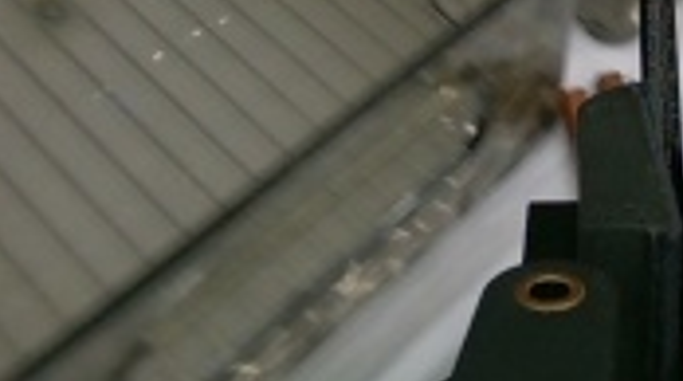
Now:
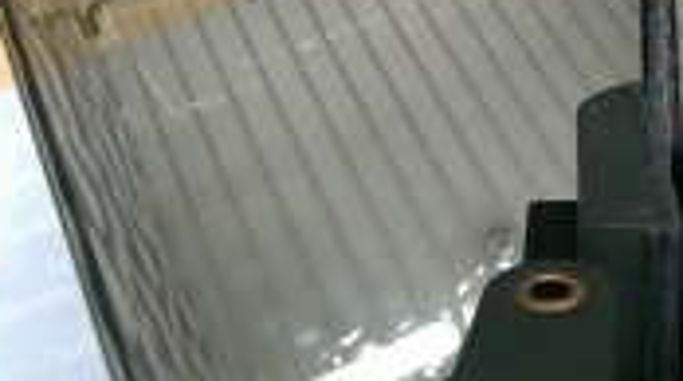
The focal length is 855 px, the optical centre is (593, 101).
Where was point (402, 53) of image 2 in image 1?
out of view
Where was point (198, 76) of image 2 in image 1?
out of view
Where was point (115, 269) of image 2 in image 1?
out of view
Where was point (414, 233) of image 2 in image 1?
out of view
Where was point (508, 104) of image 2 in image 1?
out of view
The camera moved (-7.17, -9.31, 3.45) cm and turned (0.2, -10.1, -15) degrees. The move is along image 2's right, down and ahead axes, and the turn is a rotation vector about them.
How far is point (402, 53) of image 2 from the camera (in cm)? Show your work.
Match in image 1: out of view, so can't triangulate
Estimated depth ≈ 25.4 cm
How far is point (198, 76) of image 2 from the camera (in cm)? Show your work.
Match in image 1: out of view, so can't triangulate
Estimated depth ≈ 24.4 cm
